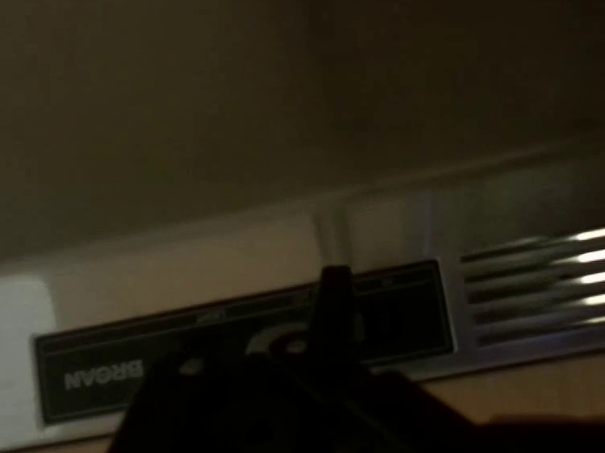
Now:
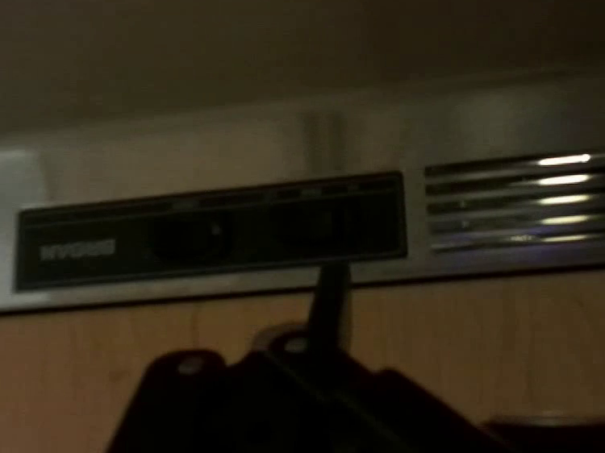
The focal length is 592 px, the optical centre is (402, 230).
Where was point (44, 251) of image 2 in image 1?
[68, 378]
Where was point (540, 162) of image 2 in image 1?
[578, 237]
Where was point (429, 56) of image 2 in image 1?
[453, 142]
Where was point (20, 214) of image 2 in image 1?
[35, 340]
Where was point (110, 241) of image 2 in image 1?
[137, 362]
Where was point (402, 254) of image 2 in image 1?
[448, 348]
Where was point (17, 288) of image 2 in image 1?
[45, 421]
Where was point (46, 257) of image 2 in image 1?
[71, 385]
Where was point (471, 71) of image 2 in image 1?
[498, 149]
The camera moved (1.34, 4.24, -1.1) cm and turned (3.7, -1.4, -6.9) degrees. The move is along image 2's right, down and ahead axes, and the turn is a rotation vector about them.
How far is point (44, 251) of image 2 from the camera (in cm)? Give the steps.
In image 1: (68, 378)
Lens distortion: small
With the camera's turn undone = (68, 378) rotated by (-3.7, 1.4, 6.9) degrees = (64, 376)
Shift in y = 376 - 251 = 125 px
Pixels from centre = 376 - 230 = 146 px
Depth = (focal length × move down - pixels from centre × move ahead) / shift = (592 × 4.24 - 146 × (-1.1)) / 125 = (2510.08 - (-160.6)) / 125 = 2670.68 / 125 = 21.4 cm
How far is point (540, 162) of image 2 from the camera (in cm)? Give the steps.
In image 1: (578, 237)
Lens distortion: small
With the camera's turn undone = (578, 237) rotated by (-3.7, 1.4, 6.9) degrees = (590, 298)
Shift in y = 298 - 162 = 136 px
Pixels from centre = 298 - 230 = 68 px
Depth = (focal length × move down - pixels from centre × move ahead) / shift = (592 × 4.24 - 68 × (-1.1)) / 136 = (2510.08 - (-74.8)) / 136 = 2584.88 / 136 = 19.0 cm
